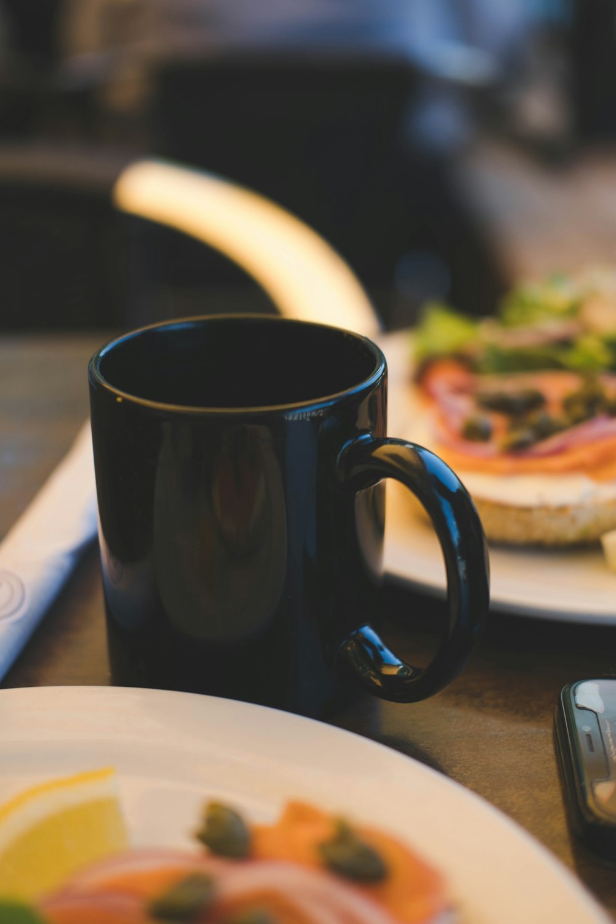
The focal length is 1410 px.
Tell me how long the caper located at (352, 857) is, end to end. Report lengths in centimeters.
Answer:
That's around 1.5 cm.
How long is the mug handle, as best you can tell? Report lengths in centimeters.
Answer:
Approximately 6.6 cm.
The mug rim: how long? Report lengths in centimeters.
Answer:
Somewhere around 8.0 cm.
